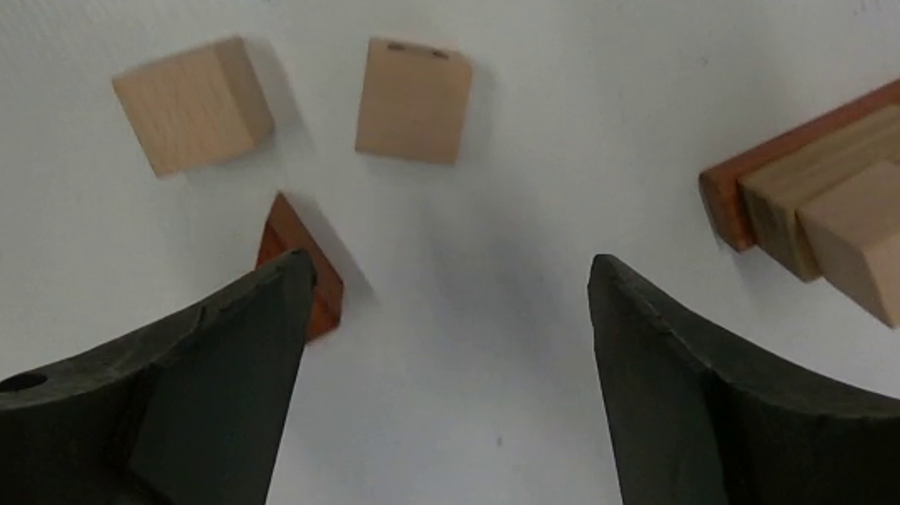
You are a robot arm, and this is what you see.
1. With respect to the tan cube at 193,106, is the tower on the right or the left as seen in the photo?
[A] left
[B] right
[B]
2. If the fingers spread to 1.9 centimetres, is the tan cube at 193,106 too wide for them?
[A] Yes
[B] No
[A]
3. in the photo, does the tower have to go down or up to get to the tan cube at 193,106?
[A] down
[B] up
[B]
